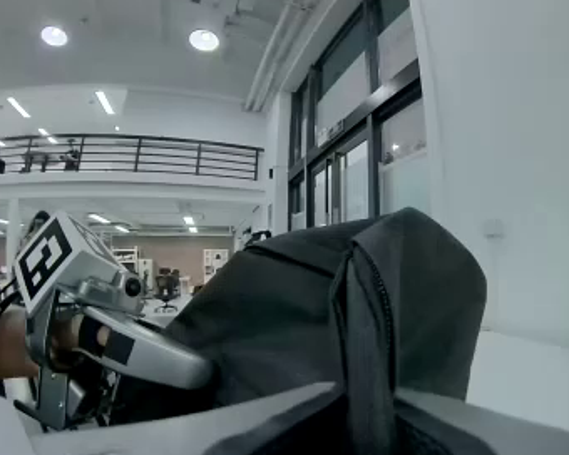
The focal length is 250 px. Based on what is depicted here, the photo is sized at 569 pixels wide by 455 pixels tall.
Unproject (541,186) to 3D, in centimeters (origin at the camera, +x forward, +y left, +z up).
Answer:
(73.4, -106.6, 21.9)

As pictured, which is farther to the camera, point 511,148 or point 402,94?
point 402,94

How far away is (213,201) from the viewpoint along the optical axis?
19.156ft

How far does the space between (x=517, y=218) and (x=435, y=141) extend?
27.24 inches

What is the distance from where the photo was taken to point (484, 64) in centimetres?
100.5

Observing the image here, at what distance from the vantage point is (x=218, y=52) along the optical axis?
4.91 m

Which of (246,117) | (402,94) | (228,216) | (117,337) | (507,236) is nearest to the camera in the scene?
(117,337)

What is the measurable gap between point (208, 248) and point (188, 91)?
13.157 feet

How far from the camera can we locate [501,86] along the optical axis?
918 mm

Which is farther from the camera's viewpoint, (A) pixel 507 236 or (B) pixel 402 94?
(B) pixel 402 94

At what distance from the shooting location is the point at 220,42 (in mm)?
4657

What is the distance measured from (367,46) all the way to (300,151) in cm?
218.9

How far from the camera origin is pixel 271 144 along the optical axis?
526.0cm

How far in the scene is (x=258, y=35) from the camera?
4.45 m

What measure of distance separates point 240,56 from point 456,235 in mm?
5564

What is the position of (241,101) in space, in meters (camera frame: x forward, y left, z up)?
(5.927, 1.083, 2.981)

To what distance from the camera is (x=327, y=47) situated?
389.3 cm

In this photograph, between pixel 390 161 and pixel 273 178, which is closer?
pixel 390 161

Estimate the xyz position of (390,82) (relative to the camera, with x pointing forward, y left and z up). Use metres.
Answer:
(2.129, -0.934, 1.411)

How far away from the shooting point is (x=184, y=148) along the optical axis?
5.55 metres

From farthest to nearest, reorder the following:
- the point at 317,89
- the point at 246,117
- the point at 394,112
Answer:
the point at 246,117
the point at 317,89
the point at 394,112

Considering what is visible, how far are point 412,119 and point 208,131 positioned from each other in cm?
474.8

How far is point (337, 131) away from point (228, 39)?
3422mm
